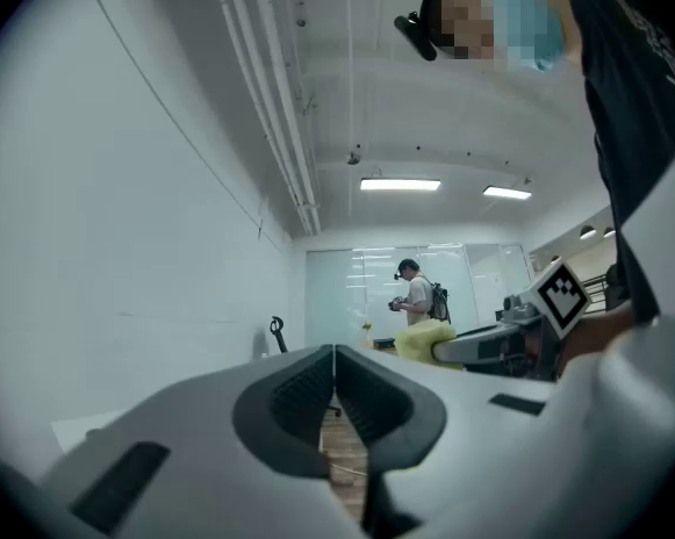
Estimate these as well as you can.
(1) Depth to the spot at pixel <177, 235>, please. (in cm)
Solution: 83 cm.
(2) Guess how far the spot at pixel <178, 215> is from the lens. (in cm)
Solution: 82 cm.
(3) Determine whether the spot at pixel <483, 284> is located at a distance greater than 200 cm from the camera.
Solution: Yes.
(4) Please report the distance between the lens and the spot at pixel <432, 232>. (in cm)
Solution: 341 cm.
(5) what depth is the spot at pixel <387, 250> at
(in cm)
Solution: 338 cm.
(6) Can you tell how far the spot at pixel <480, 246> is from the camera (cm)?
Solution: 337 cm.
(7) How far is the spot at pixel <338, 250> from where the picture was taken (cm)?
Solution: 335 cm.
